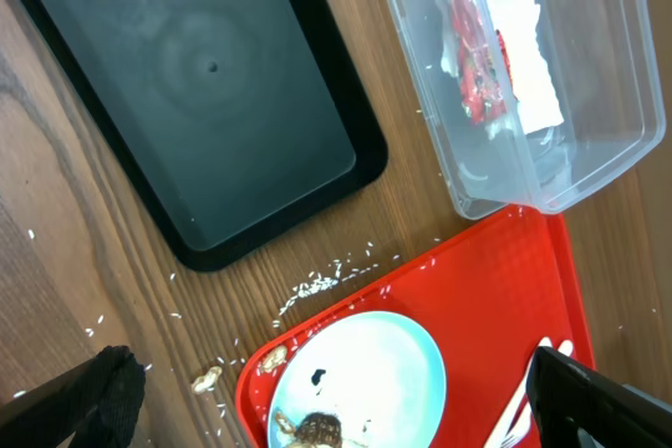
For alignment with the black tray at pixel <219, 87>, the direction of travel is left.
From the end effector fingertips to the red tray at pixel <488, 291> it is 15.5 inches.
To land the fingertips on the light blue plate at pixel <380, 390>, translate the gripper 1.7 inches to the right, 9.7 inches down and 8.3 inches forward.
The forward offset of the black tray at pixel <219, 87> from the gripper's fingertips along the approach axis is 10.3 inches.
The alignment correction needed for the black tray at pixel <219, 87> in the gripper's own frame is 3.6 inches to the left and 1.2 inches up.
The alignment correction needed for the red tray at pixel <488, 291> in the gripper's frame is 6.7 inches to the right and 7.6 inches down.
